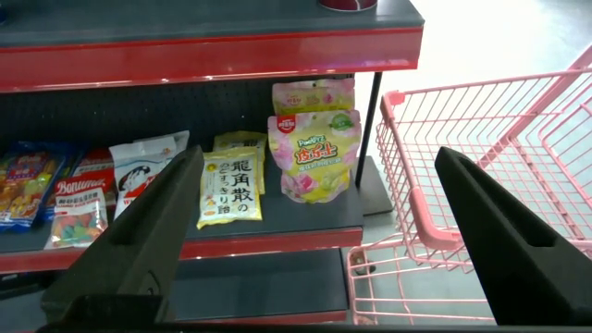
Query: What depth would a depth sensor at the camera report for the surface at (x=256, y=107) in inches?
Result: About 28.5 inches.
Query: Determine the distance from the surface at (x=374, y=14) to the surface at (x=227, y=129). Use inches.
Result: Best guess: 20.9 inches.
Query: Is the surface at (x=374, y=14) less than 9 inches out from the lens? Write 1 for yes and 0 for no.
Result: 0
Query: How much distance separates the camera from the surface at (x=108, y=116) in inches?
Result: 28.1 inches, roughly.
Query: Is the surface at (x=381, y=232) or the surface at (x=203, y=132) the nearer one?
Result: Going with the surface at (x=203, y=132).
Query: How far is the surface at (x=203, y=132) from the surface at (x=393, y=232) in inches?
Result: It's about 29.6 inches.
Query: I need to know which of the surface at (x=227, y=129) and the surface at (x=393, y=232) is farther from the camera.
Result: I'd go with the surface at (x=393, y=232).
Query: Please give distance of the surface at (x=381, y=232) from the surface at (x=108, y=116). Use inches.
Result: roughly 36.0 inches
